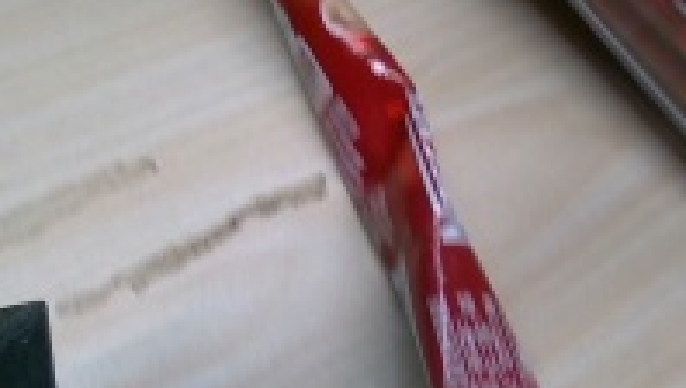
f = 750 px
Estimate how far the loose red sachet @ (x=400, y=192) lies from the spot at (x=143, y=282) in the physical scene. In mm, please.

54

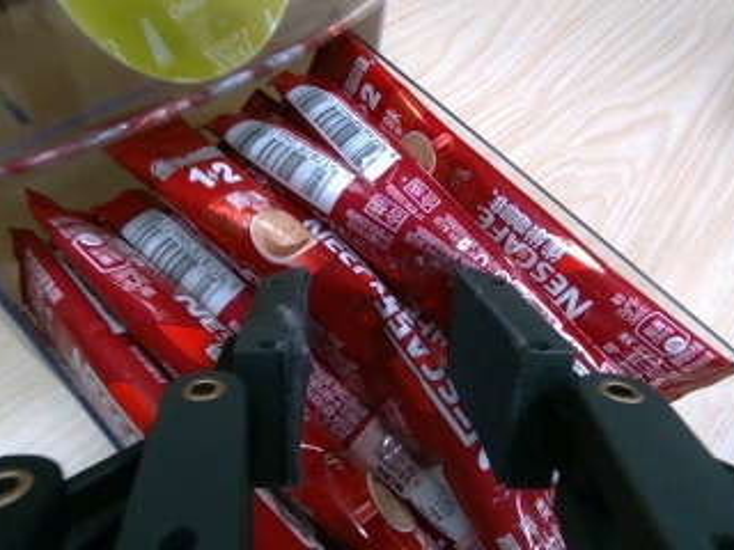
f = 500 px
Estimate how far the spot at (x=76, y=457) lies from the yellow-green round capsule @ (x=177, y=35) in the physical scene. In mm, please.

132

